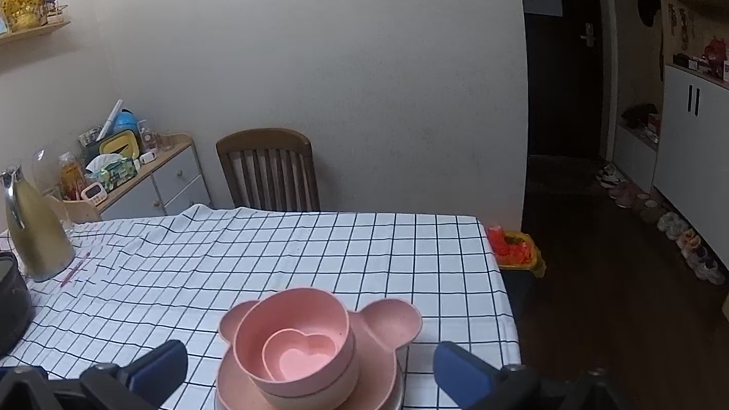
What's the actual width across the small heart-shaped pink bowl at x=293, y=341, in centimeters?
About 11.3 cm
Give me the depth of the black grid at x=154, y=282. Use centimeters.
About 67.4 cm
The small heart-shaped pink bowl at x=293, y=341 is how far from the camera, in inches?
About 15.2 in
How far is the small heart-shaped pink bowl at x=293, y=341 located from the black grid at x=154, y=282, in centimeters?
About 40.1 cm
